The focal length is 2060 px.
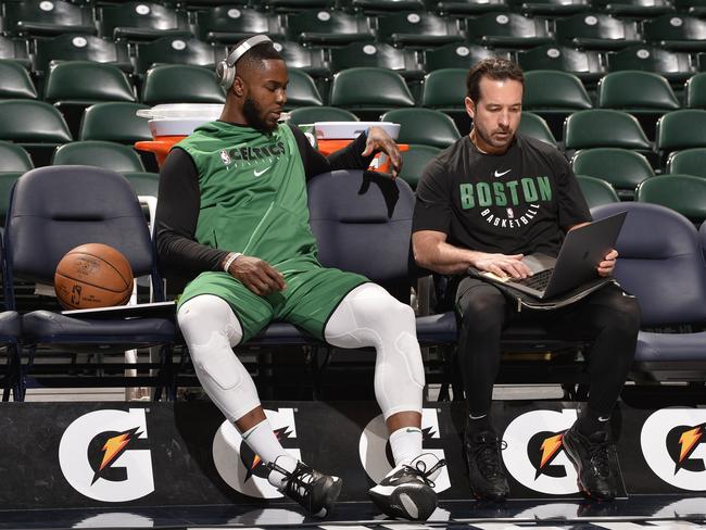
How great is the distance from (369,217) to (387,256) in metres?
0.16

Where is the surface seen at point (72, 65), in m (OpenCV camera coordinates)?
(-1.73, -1.22, 12.64)

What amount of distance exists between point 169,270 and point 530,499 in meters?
1.47

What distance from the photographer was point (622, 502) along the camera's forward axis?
20.1 feet

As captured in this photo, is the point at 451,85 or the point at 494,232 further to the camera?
the point at 451,85

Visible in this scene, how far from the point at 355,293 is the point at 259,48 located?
1036mm

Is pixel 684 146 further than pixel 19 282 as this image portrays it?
Yes

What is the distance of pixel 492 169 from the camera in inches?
274

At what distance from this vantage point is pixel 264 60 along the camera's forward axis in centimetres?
677

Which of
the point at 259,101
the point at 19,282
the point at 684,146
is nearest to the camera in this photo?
the point at 259,101

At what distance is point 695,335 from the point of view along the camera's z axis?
7.06 m

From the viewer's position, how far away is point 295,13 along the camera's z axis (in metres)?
15.9

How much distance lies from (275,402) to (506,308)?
772mm

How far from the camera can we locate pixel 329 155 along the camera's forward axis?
763 centimetres

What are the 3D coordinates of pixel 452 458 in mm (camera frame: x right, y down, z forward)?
(306, 597, 6335)

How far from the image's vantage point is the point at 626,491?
20.9 feet

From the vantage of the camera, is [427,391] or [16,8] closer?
[427,391]

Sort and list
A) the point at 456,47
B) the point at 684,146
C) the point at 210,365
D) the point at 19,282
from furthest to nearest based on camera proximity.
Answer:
the point at 456,47
the point at 684,146
the point at 19,282
the point at 210,365

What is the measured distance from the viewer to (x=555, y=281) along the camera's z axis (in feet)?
20.3

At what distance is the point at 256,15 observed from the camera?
604 inches

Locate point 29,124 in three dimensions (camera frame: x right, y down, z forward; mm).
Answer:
(-1790, -779, 11394)

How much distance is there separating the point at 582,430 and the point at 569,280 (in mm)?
456

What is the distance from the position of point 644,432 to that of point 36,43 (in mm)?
8067
